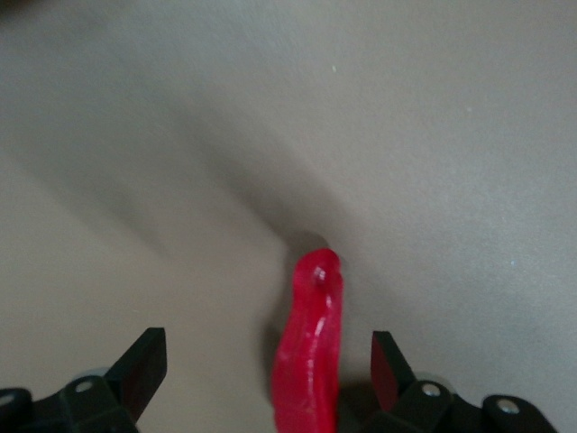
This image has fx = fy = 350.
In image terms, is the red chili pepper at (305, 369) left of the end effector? No.
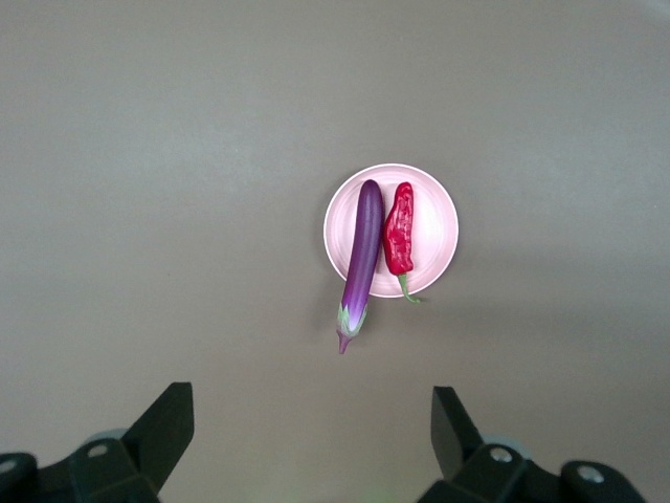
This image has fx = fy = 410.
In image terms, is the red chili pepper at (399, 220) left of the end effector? No.
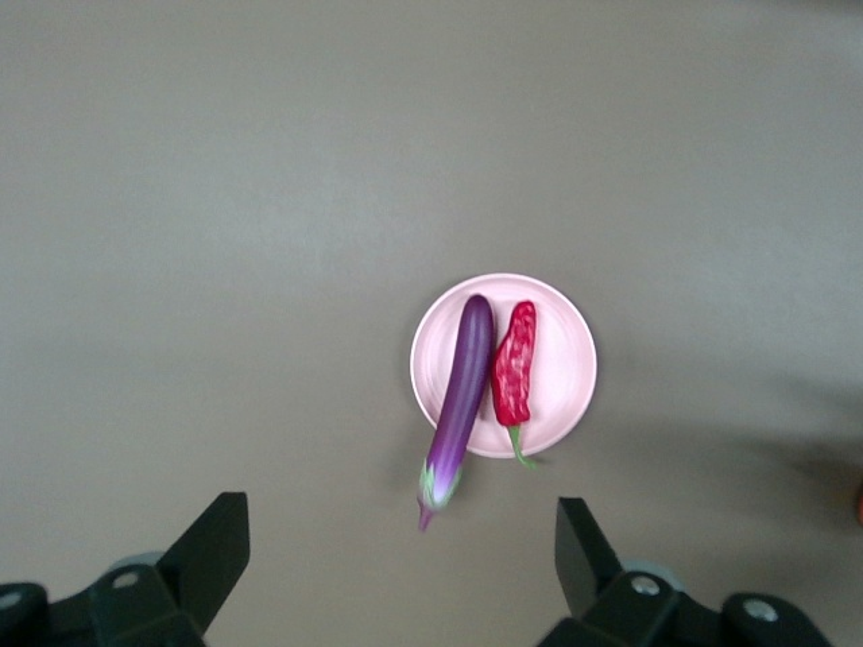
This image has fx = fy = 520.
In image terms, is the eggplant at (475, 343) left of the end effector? No.
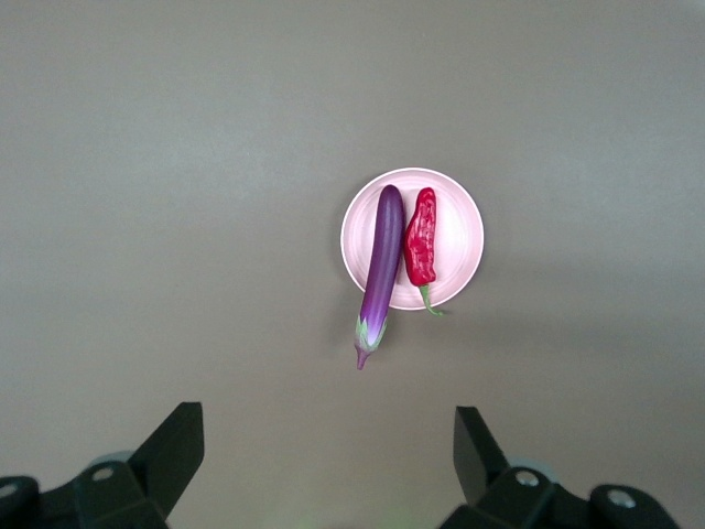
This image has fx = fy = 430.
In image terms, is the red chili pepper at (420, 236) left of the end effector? No.
